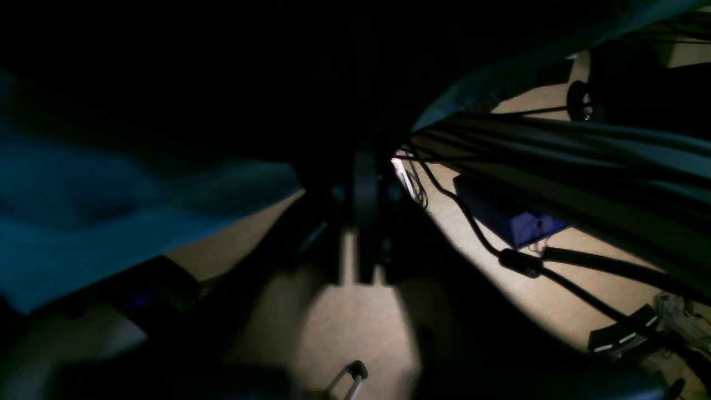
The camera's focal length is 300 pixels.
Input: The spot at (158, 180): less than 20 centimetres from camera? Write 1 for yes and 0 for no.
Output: 1
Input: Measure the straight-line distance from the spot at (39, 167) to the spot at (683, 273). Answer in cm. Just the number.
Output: 33.5
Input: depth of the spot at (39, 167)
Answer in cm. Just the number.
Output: 12.7
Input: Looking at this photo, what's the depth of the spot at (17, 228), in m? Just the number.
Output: 0.130
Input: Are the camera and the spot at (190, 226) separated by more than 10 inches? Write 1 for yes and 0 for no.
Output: 0
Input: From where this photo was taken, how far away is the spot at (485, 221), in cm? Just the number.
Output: 33.6
